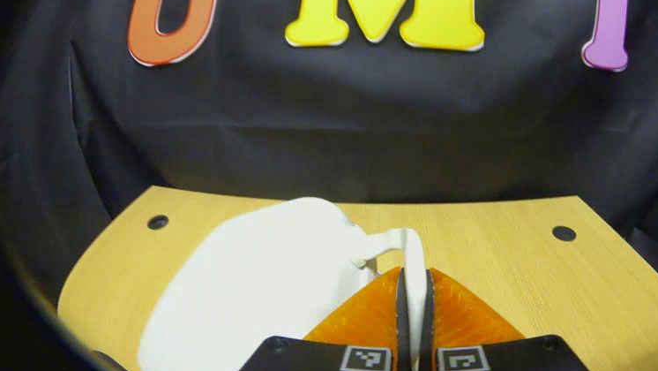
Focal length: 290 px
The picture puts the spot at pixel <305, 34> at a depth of 0.42 m.
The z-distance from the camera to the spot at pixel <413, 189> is 0.55 m.
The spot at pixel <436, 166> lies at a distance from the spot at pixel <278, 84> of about 0.35 m.
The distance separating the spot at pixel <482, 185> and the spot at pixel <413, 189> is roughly 0.15 m.
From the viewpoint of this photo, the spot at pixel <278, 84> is 0.48 m away.
